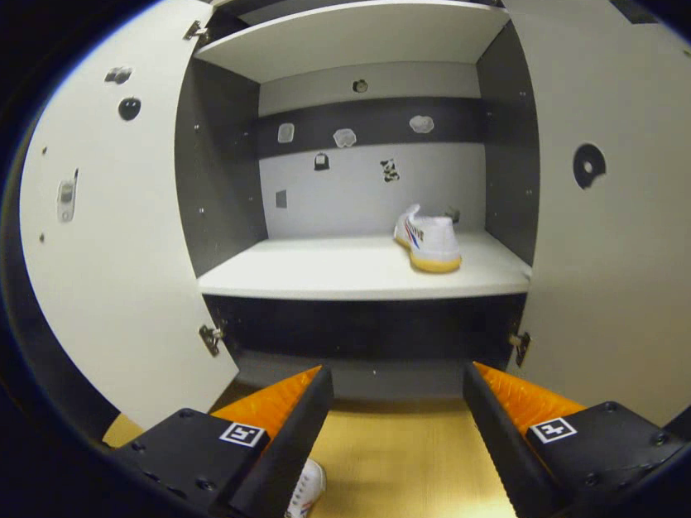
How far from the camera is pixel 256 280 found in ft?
1.13

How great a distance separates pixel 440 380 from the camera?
1.159 feet

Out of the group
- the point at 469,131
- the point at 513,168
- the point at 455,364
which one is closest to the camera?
the point at 513,168

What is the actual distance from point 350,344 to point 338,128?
1.611 ft

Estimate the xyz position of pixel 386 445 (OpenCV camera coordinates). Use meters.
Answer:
(0.050, 0.376, 0.354)

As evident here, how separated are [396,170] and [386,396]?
1.540 ft

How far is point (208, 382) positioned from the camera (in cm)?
33.0

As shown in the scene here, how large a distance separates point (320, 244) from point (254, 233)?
6.29 inches

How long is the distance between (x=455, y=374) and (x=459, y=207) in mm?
370

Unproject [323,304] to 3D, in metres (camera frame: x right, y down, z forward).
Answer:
(-0.055, 0.126, 0.637)

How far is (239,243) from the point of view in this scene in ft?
1.59

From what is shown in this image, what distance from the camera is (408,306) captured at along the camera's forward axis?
582 millimetres

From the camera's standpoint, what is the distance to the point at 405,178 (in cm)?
50.4

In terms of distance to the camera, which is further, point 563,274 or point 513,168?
point 513,168

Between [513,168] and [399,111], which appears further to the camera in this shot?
[399,111]

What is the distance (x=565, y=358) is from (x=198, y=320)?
465 mm

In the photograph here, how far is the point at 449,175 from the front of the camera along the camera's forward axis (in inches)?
18.98

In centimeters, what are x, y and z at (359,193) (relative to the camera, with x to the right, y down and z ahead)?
(2.6, -15.5, 53.5)

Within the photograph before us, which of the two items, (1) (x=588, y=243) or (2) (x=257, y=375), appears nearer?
(1) (x=588, y=243)

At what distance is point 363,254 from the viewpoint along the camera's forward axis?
40.9 cm

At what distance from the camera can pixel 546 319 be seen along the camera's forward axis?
0.22 m

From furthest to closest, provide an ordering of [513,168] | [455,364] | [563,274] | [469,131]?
1. [469,131]
2. [455,364]
3. [513,168]
4. [563,274]

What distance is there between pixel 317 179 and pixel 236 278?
300mm
